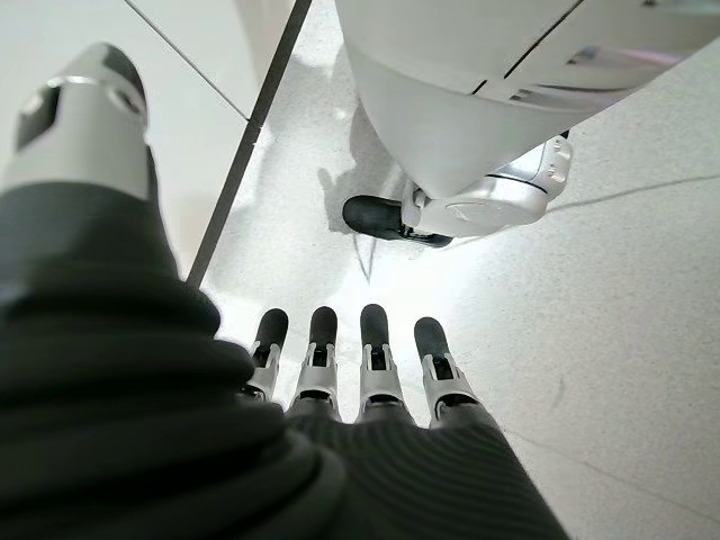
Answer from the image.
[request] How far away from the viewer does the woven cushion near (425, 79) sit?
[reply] I don't see the woven cushion anywhere in the frame.
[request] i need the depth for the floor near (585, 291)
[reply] 26.4 inches
